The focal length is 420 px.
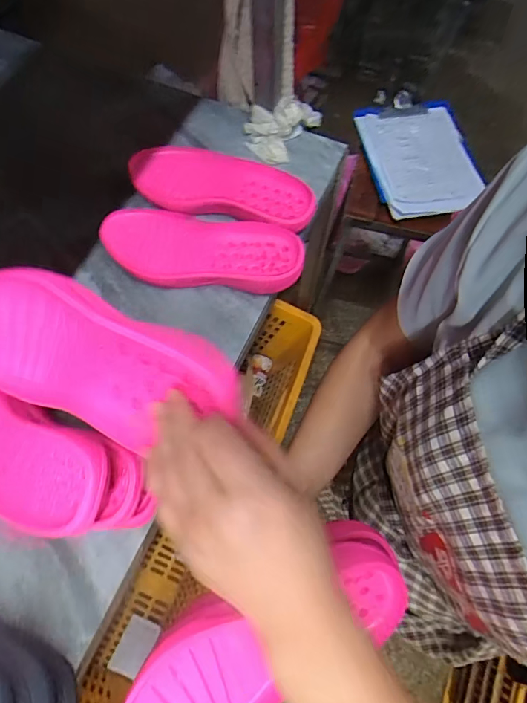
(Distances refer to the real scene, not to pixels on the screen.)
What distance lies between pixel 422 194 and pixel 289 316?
0.388 metres

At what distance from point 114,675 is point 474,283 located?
1.223m

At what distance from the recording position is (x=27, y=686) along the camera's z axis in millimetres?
332

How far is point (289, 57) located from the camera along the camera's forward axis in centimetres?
55.8

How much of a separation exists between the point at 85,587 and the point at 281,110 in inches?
24.36

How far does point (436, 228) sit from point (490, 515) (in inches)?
28.90

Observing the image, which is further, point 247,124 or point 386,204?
point 386,204

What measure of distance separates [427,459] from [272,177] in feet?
1.363

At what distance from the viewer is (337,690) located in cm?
20.8

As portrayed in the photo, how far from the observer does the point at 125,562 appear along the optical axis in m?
0.418

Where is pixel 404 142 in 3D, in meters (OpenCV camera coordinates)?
(0.311, -0.460, 0.924)

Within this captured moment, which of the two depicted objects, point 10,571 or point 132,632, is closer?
point 10,571

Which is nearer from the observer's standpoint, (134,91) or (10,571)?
(10,571)

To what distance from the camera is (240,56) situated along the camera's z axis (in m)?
0.550

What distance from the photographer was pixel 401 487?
35.0cm

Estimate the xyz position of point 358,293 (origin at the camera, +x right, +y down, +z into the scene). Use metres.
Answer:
(0.359, -0.218, 1.592)

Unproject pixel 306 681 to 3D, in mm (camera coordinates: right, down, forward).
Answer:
(22, 165, 209)

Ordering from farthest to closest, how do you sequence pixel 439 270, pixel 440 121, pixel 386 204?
pixel 440 121 > pixel 386 204 > pixel 439 270

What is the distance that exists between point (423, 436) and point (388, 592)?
0.139 m

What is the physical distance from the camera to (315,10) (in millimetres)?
820

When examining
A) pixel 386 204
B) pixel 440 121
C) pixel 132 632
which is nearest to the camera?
pixel 386 204

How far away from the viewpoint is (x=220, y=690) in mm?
332

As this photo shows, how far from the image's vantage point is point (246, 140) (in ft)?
2.005
